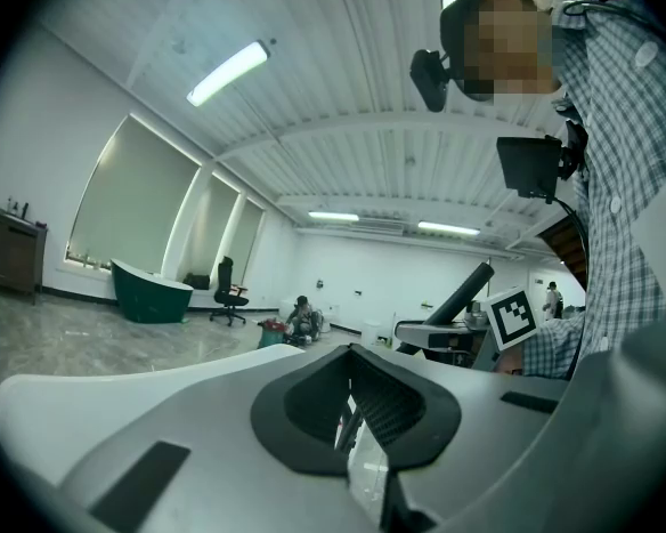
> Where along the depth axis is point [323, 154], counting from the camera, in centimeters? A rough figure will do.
The depth is 250cm.
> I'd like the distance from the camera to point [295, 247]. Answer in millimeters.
5710mm from the camera.
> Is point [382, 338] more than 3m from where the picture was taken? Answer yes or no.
Yes.
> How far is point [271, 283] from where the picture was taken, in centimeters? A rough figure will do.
Around 497cm.
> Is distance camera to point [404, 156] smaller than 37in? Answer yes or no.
No.
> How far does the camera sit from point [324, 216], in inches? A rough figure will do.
161in.
